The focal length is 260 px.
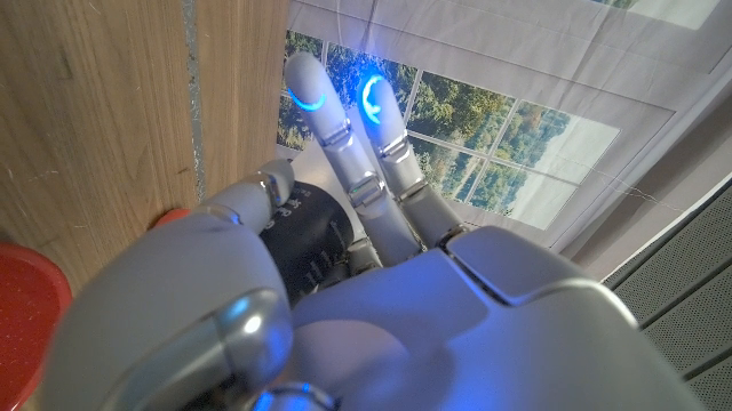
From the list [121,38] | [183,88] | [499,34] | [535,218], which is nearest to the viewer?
[121,38]

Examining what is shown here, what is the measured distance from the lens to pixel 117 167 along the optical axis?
26.5 centimetres

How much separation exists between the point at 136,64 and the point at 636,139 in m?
0.734

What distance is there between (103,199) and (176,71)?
0.149 metres

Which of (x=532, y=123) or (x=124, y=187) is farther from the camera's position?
(x=532, y=123)

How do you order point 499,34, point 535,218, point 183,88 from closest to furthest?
1. point 183,88
2. point 499,34
3. point 535,218

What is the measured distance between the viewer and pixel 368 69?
0.481m

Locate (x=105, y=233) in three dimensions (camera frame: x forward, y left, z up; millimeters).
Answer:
(281, 279, -22)

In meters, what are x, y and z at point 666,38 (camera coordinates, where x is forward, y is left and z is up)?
(0.381, -0.454, 0.237)

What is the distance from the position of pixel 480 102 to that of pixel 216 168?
48.0 centimetres

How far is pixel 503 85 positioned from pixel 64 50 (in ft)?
1.807

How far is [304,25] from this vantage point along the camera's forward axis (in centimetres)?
46.7

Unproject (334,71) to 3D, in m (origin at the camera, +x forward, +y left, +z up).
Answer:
(0.496, 0.050, 0.250)

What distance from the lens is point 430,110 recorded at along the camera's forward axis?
19.58 inches

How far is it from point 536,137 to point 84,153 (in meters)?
0.641

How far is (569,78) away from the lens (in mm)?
429

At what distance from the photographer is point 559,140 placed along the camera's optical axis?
1.577 ft

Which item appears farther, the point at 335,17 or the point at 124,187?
the point at 335,17

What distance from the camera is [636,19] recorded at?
1.237ft

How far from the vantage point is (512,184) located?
0.541 m

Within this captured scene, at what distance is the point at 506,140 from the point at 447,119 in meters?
0.120

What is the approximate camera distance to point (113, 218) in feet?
0.928

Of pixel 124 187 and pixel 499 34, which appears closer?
pixel 124 187
